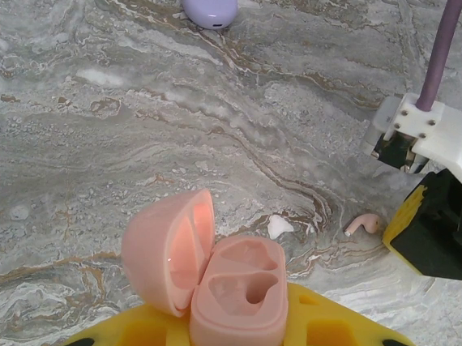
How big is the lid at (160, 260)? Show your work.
Physical span ~ 2.7 cm
Endpoints: (145, 301), (186, 192)
Span in pixels = sqrt((186 - 145)**2 + (301 - 192)**2) = 116 px
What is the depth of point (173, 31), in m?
0.275
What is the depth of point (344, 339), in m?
0.070
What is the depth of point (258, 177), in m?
0.258
